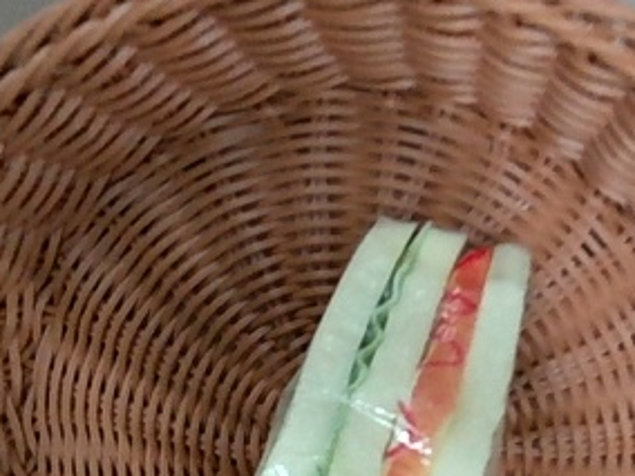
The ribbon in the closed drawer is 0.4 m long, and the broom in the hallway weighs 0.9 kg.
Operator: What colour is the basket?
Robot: The basket is brown.
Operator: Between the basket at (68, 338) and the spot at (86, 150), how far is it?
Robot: 6.3 centimeters
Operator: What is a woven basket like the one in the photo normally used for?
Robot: It is normally used for holding or carrying things.
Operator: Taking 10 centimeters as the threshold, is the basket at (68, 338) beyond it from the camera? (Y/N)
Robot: Y
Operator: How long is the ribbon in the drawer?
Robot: The ribbon is 0.4 m long.
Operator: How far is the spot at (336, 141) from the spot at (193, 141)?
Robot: 4.4 centimeters
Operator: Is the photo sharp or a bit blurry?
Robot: A bit blurry
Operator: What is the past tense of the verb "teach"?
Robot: Taught
